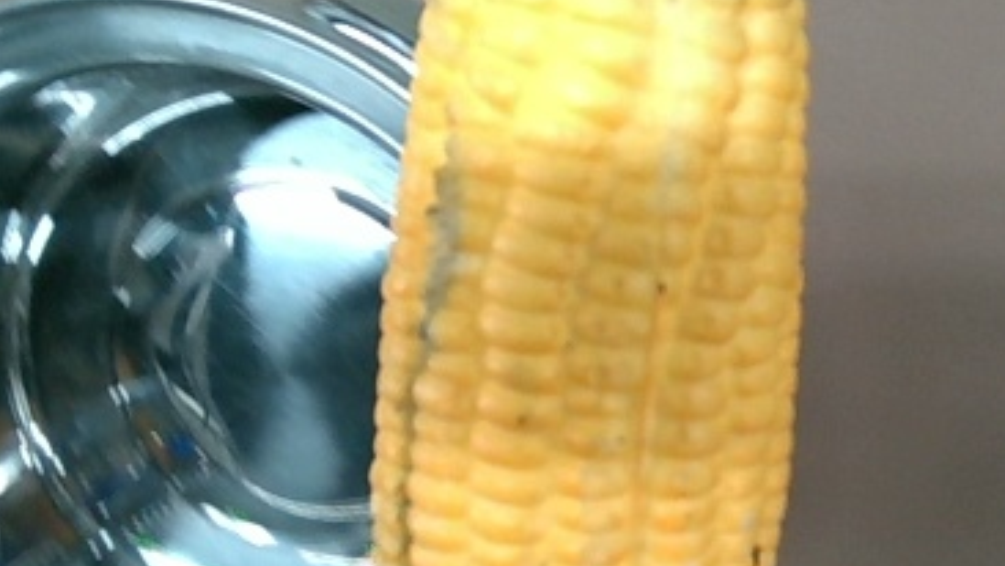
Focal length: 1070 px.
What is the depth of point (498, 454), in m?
0.11
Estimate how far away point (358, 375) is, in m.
0.37
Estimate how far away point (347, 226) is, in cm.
35.5
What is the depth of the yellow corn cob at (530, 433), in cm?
11.5
